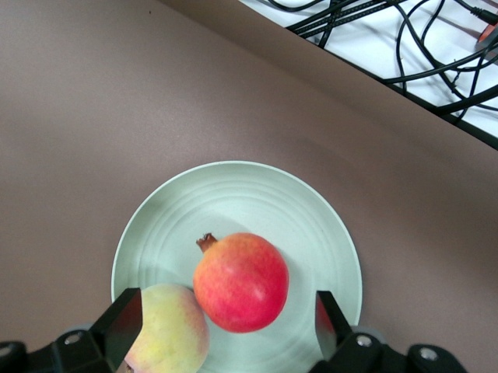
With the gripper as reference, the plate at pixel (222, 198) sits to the left.
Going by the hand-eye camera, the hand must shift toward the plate up.
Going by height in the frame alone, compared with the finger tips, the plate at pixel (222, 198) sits higher.
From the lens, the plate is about 12 in away.
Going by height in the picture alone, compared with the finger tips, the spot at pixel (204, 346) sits lower.
